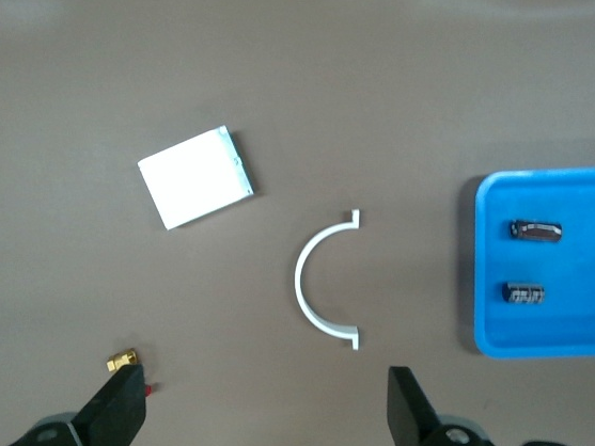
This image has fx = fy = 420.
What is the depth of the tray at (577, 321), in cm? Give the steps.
Actual size ≈ 26.2 cm
Edge pixels: (552, 170), (552, 355)
Apparent size = 355 - 170 = 185 px
Depth = focal length · actual size / apparent size = 420 · 26.2 / 185 = 59.5 cm
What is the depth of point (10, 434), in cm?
64.0
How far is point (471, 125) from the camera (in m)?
0.582
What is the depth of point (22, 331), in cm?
62.2
